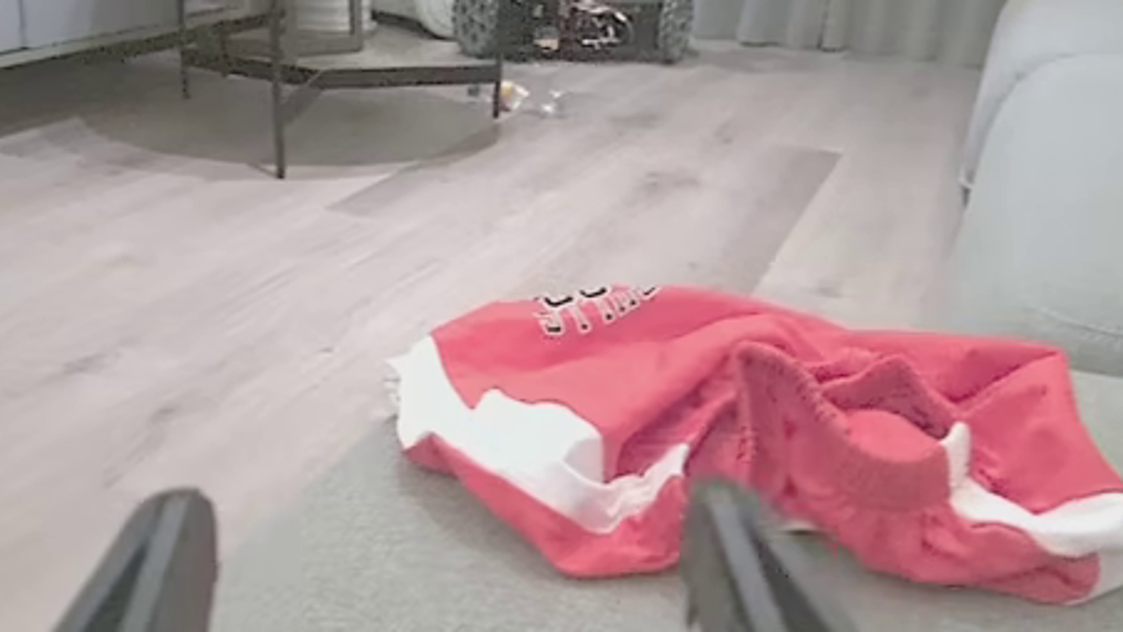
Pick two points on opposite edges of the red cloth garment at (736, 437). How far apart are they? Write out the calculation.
True span ≈ 25.5 cm
Edge pixels: (397, 419), (1102, 457)
Span in the image = √((1102 − 397)² + (457 − 419)²) = 706 px
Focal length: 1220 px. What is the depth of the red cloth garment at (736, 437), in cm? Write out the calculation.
Depth = focal length × true span ÷ span in the image = 1220 × 25.5 ÷ 706 = 44.1 cm
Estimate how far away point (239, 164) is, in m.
2.25
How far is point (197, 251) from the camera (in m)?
1.81
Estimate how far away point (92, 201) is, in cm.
201.8
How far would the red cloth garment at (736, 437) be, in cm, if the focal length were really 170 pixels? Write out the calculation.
Depth = focal length × true span ÷ span in the image = 170 × 25.5 ÷ 706 = 6.1 cm
